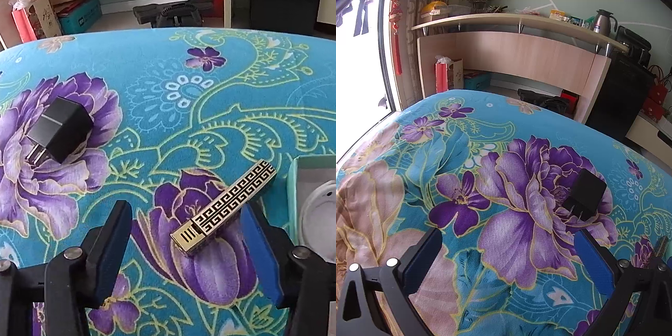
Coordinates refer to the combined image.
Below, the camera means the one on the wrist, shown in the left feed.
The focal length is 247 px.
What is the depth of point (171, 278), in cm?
13.3
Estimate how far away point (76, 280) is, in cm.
6.5
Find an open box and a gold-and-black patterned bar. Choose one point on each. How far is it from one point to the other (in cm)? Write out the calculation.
Open box: pixel (294, 188), depth ≈ 13.0 cm
Gold-and-black patterned bar: pixel (226, 208), depth ≈ 14.2 cm
Offset in the image plane ≈ 4.0 cm
Depth offset = 14.2 - 13.0 = 1.2 cm
Total distance = √(offset in the image plane² + depth offset²) = √(4.0² + 1.2²) = 4.2 cm
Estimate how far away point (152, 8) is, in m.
1.08
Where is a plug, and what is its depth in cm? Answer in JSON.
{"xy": [61, 133], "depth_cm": 18.9}
